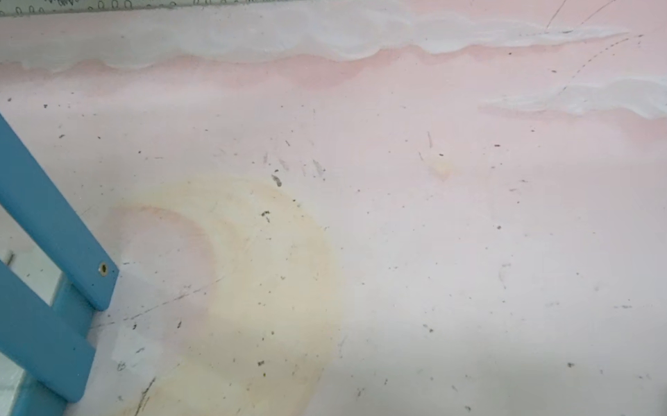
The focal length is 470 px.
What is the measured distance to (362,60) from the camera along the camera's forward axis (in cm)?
31.8

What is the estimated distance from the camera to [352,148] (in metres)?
0.267

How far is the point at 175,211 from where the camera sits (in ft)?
0.819

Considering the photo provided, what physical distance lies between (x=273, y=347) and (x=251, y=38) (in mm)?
233

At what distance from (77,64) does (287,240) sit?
0.235 metres

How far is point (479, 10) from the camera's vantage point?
0.342m

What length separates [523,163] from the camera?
0.245 metres

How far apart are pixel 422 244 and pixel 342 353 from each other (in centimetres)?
6.2

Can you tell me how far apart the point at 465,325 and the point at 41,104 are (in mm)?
304

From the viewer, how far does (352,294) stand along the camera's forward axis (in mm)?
208

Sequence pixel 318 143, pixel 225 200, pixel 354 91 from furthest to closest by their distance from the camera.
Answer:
1. pixel 354 91
2. pixel 318 143
3. pixel 225 200

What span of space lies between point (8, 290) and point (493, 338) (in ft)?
0.571

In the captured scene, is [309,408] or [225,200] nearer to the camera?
[309,408]

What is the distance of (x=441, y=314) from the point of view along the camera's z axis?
19.7cm

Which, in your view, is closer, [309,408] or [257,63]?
[309,408]

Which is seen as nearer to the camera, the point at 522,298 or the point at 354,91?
the point at 522,298

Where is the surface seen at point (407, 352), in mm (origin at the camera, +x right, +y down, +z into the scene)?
(31, 54, 189)

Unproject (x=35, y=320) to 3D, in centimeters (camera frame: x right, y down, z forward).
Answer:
(-10.2, 3.6, 16.8)

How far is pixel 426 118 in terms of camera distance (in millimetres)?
276

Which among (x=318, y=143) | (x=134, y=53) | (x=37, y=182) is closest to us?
(x=37, y=182)

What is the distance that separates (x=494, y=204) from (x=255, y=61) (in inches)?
7.62

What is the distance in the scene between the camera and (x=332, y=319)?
0.659 feet

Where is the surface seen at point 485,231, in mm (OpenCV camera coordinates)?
(74, 10, 221)
